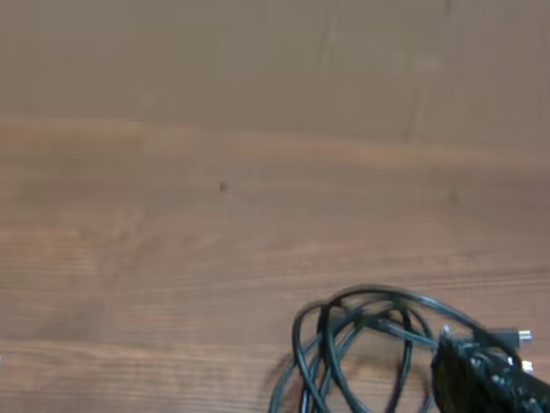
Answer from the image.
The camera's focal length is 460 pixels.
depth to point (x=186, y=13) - 53 cm.
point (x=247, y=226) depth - 42 cm.
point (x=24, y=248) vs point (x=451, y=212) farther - Point (x=451, y=212).
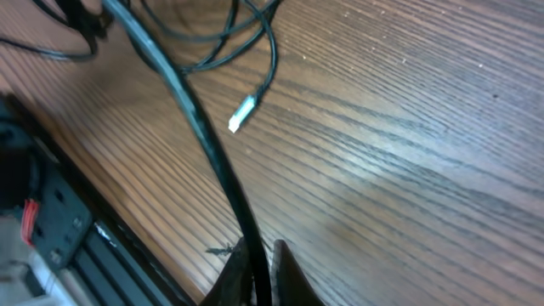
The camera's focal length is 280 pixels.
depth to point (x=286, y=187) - 20 cm.
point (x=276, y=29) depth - 22 cm.
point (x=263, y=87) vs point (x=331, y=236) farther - Point (x=263, y=87).
